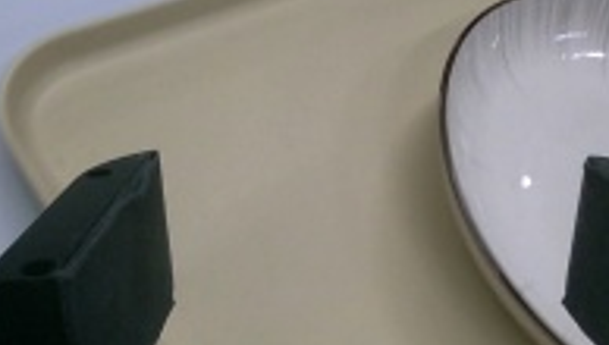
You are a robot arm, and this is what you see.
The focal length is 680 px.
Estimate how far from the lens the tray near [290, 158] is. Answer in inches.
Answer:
Around 9.2 inches.
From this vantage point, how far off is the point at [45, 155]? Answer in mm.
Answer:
Around 212 millimeters.
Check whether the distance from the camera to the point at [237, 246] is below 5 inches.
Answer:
Nope.
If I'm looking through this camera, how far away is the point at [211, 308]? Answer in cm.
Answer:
Around 19.6 centimeters.
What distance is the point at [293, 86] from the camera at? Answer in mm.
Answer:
Around 253 millimeters.
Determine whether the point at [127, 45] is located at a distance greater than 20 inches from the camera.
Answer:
Nope.
